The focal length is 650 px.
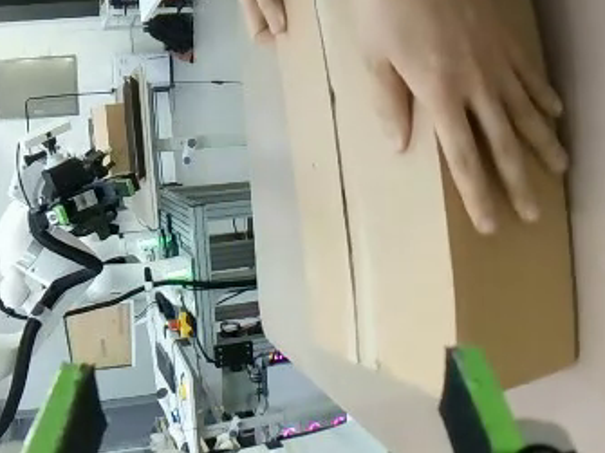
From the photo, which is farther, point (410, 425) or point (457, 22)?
point (410, 425)

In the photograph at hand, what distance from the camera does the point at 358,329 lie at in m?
0.528

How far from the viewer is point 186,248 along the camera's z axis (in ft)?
7.966

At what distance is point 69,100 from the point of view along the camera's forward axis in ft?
16.455

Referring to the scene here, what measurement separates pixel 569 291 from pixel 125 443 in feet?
17.817

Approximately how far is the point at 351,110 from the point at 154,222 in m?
1.922

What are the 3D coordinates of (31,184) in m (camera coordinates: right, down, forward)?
(-0.382, -0.056, 0.867)

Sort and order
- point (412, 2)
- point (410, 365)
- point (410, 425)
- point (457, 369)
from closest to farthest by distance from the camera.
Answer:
point (457, 369)
point (412, 2)
point (410, 365)
point (410, 425)

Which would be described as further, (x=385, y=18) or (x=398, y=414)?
(x=398, y=414)

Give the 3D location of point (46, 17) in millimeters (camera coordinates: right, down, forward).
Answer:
(-2119, -1737, 4937)

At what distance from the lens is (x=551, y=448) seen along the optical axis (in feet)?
0.338

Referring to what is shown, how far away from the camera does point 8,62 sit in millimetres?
4804

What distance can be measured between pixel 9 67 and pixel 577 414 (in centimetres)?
528.4

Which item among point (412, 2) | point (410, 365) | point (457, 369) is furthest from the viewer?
point (410, 365)

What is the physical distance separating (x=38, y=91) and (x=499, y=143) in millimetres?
5200

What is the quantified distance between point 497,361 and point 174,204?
2.342m

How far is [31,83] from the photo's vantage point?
4.903 m

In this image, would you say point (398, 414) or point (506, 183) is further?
point (398, 414)

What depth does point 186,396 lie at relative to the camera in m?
2.445

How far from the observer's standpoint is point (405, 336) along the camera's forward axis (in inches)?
17.79

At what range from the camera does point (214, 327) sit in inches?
92.03

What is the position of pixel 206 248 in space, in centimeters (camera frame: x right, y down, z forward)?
(-33.9, 7.8, 230.3)

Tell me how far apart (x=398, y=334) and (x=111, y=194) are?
20.76 inches
